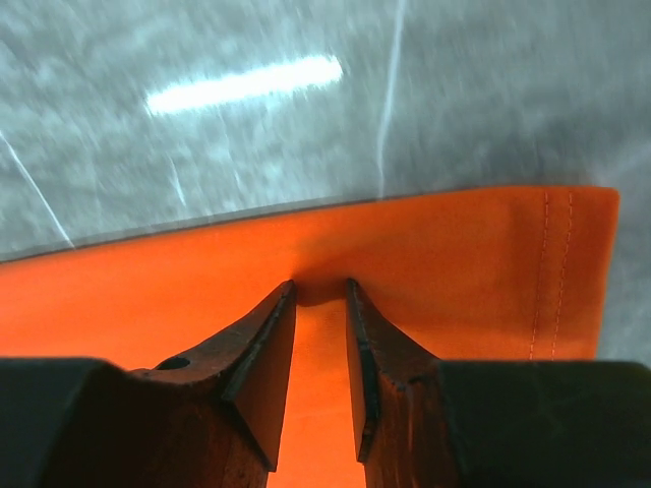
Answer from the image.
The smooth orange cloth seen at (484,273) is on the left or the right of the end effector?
Right

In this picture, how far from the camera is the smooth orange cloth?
Roughly 5.3 inches

